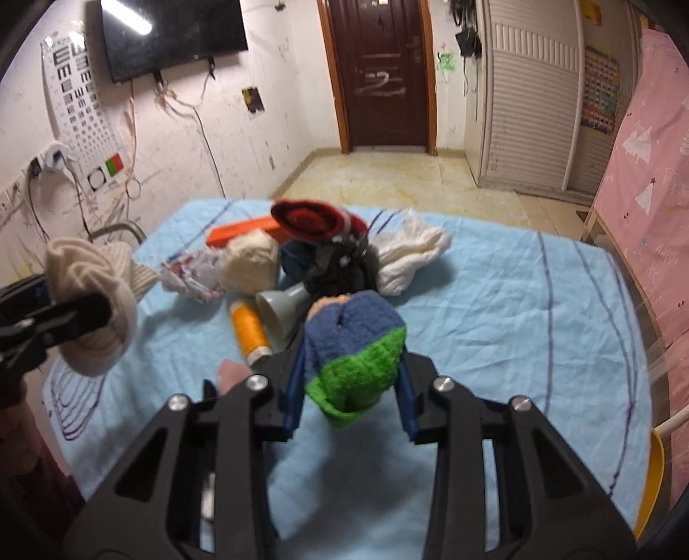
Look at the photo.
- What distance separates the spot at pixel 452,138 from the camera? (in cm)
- The spot at pixel 452,138 sits about 206.4 cm away.
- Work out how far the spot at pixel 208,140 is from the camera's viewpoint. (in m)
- Roughly 1.119 m from the viewpoint.
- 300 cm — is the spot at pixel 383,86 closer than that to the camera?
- yes
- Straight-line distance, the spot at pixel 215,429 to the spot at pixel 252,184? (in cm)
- About 174.7 cm.
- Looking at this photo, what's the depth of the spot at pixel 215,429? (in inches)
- Looks like 2.4 in.
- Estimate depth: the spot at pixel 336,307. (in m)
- That's 0.103 m.
